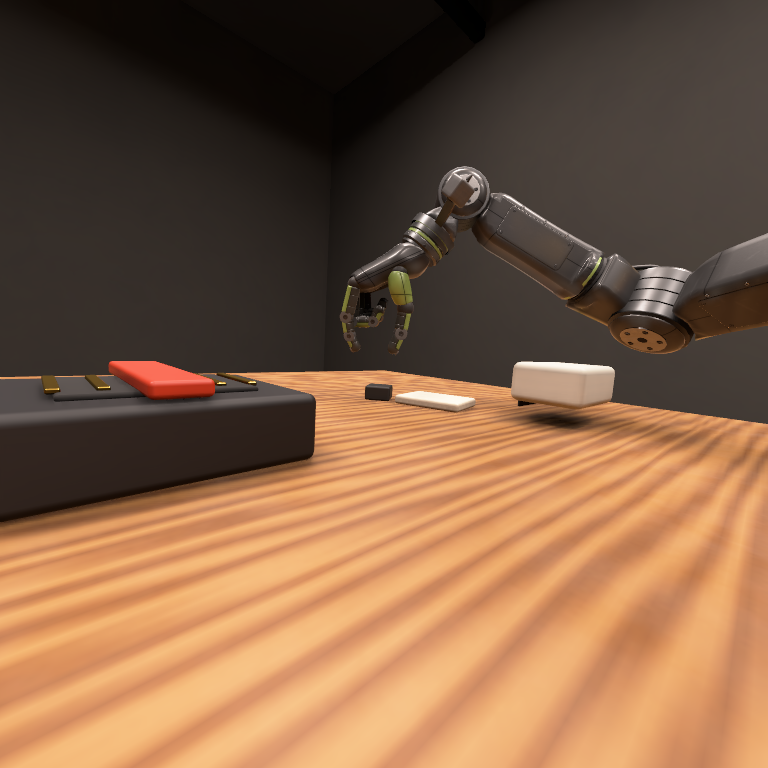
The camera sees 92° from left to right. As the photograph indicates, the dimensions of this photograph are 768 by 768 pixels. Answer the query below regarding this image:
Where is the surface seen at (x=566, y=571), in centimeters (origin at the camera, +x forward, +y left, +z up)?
(13.9, -6.9, -7.0)

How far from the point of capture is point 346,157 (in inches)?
199.58

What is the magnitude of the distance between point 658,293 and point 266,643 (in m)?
0.53

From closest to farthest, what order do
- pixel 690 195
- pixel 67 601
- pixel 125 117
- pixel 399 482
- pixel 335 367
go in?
1. pixel 67 601
2. pixel 399 482
3. pixel 690 195
4. pixel 125 117
5. pixel 335 367

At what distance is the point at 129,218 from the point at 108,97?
1091mm

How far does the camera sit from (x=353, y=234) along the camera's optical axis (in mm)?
5023

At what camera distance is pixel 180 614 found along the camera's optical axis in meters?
0.11

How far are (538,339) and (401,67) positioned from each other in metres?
3.63

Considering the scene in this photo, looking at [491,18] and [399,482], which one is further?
[491,18]

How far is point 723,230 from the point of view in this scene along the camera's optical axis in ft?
7.75

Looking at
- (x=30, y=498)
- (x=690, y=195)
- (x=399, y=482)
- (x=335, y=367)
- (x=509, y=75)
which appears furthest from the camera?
(x=335, y=367)

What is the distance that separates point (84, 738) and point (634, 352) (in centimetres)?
329.3

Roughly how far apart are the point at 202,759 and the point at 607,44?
4.16 m

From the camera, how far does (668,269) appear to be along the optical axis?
0.45 meters

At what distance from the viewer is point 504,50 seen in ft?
11.07

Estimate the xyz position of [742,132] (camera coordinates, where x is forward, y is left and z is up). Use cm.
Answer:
(228.3, -221.8, 155.6)

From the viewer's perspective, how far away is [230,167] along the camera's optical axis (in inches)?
172.97

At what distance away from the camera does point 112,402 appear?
0.584ft

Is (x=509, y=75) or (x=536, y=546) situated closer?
(x=536, y=546)

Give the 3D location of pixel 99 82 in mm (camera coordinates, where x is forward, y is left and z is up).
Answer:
(3504, 2703, 2864)

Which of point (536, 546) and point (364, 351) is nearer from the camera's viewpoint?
point (536, 546)

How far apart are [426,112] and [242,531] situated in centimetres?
496.6

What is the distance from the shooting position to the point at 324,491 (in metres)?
0.20
